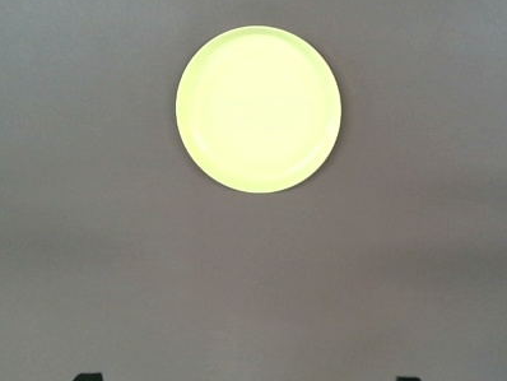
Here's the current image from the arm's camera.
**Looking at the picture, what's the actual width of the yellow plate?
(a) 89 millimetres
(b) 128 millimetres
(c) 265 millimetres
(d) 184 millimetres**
(d)

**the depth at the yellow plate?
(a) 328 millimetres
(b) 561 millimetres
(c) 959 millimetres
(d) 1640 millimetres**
(b)

